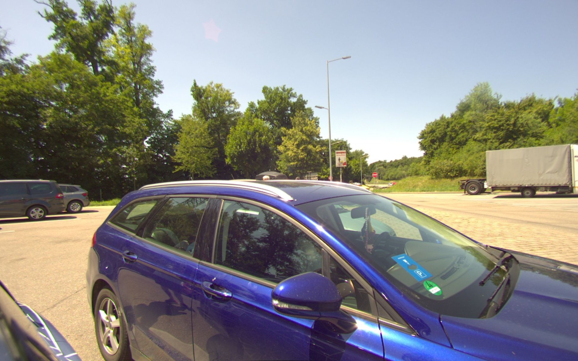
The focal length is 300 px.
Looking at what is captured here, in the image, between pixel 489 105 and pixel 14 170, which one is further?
pixel 489 105

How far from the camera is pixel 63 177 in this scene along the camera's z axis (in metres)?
26.2

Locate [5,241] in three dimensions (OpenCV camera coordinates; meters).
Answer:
(-7.54, 1.62, 8.12)

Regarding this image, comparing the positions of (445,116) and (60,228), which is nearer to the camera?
(60,228)

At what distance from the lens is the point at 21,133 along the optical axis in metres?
24.9

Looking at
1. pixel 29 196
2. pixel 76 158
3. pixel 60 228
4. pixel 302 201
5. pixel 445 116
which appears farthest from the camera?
pixel 445 116

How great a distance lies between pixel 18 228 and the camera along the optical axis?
10.5 meters

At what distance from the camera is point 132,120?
1166 inches

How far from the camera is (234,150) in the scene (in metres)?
34.5

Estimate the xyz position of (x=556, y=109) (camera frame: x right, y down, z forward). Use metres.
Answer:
(35.29, -8.81, 38.97)

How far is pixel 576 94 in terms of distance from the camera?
35.1m

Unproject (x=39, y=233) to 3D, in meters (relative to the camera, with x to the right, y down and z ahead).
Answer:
(-7.60, 1.64, 9.31)

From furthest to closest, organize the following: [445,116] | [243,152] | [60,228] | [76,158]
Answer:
1. [445,116]
2. [243,152]
3. [76,158]
4. [60,228]

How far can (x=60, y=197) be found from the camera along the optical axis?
13.4 metres

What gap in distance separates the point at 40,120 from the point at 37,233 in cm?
2288

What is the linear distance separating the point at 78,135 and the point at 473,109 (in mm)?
47906

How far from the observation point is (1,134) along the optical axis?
816 inches

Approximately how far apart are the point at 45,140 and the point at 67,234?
20.9 m

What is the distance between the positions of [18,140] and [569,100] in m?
55.5

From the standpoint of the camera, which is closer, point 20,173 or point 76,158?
point 20,173

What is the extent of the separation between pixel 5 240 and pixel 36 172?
19.6 metres

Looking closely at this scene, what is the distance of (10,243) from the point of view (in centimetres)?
774

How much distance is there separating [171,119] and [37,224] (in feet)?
111
